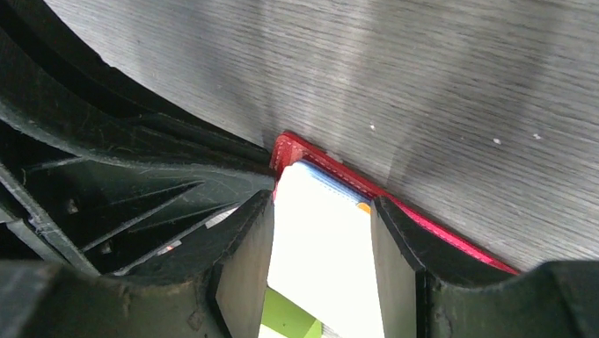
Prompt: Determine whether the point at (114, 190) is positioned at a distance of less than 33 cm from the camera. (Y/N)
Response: Y

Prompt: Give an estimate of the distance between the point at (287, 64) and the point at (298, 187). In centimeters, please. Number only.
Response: 5.3

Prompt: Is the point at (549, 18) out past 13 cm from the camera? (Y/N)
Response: N

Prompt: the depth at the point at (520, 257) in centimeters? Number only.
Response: 13.8

